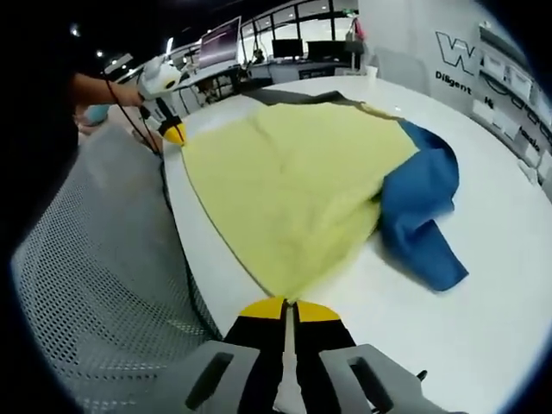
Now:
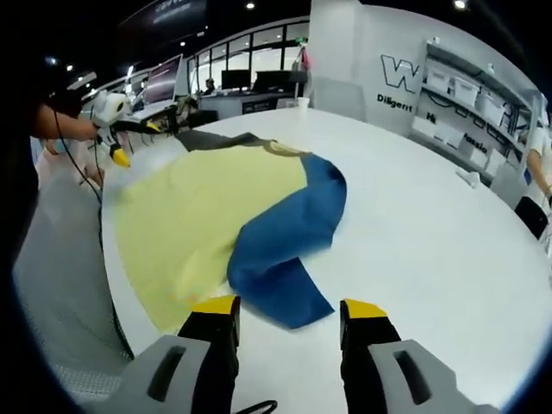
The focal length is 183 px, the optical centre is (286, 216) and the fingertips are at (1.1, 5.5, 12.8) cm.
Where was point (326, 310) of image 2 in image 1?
[463, 273]
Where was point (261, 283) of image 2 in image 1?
[410, 241]
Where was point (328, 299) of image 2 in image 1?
[462, 263]
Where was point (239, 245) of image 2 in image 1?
[386, 199]
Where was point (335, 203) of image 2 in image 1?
[450, 171]
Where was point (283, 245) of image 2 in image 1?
[426, 204]
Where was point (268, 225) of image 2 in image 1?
[410, 182]
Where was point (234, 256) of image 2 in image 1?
[385, 211]
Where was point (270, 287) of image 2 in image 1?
[416, 246]
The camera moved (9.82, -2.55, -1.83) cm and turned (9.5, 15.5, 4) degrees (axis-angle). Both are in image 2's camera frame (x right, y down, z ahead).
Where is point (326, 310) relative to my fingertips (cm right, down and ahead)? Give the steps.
In image 1: (463, 273)
Lens distortion: too large to triangulate
Depth: about 15.2 cm
Right of the camera: about 3.8 cm
Down from the camera: about 8.9 cm
Offset = (right, down, depth) - fingertips = (3.8, 8.9, 15.2) - (1.1, 5.5, 12.8) = (2.7, 3.4, 2.4) cm
If I closed now, would that point be between the fingertips? no
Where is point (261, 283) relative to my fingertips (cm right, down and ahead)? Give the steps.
In image 1: (410, 241)
Lens distortion: too large to triangulate
Depth: about 16.8 cm
Right of the camera: about -2.4 cm
Down from the camera: about 6.5 cm
Offset = (right, down, depth) - fingertips = (-2.4, 6.5, 16.8) - (1.1, 5.5, 12.8) = (-3.5, 1.0, 4.0) cm
If I closed now, would that point be between the fingertips? no
